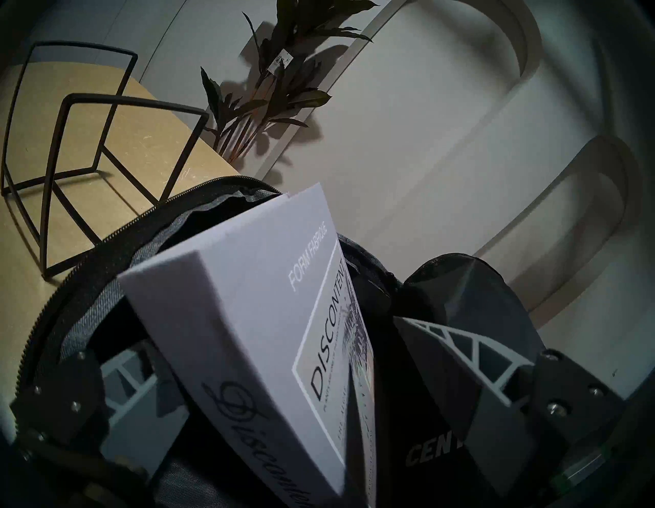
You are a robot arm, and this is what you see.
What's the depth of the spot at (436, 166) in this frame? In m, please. About 1.43 m
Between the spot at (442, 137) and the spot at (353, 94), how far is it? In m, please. About 0.58 m
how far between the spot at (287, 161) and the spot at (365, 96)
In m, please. About 0.62 m
